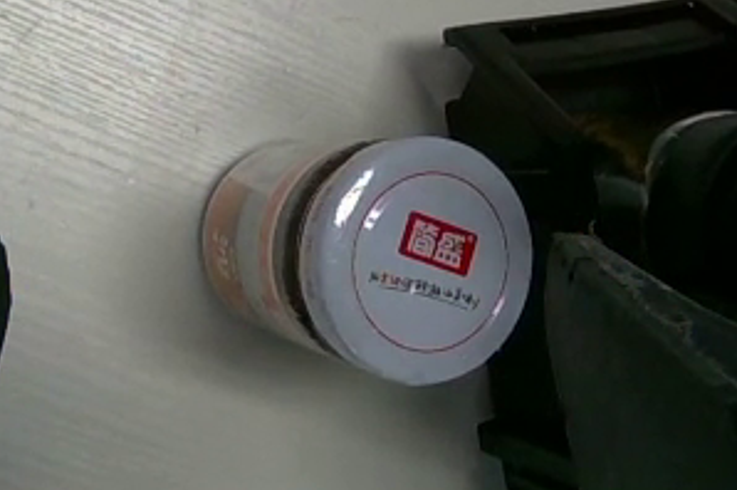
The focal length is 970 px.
Check whether the width of the white-lidded jar is under 10 cm. (Y/N) Y
What's the depth of the white-lidded jar in this frame? ~23.3 cm
Estimate the true distance between the white-lidded jar located at (379, 253) and the red label located at (438, 243). ~1.6 cm
Tell me how far into the scene the red label located at (438, 243) sits, measured from the camera. ~23.9 cm
